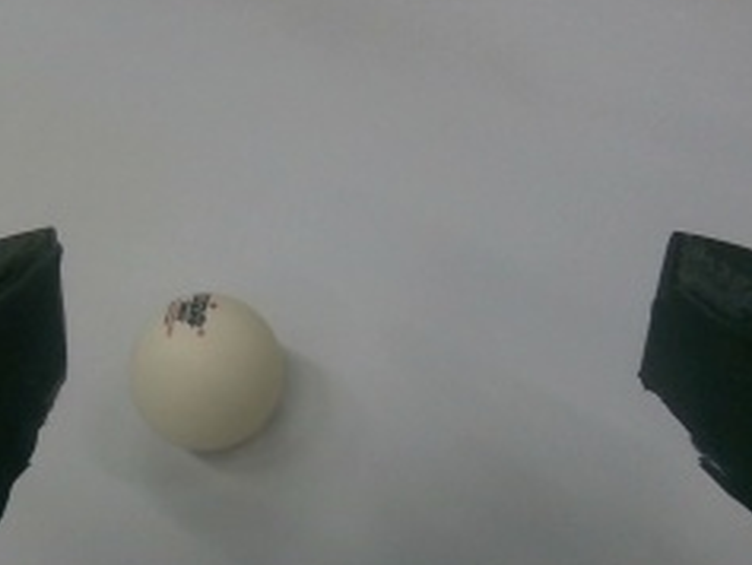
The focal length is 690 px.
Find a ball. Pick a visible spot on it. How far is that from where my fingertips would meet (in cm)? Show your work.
Where the fingertips would meet: at (339, 268), depth: about 11.2 cm
Ball: at (207, 372), depth: about 16.3 cm
Ahead = object depth - fingertip depth = 16.3 - 11.2 = 5.1 cm
Right of the fingertips: about -2.7 cm
Down from the fingertips: about 2.8 cm
Straight-line distance = sqrt(ahead^2 + right^2 + down^2) = sqrt(5.1^2 + (-2.7)^2 + 2.8^2) = 6.4 cm
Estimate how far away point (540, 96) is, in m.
0.29
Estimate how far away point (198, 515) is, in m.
0.18
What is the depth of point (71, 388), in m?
0.20
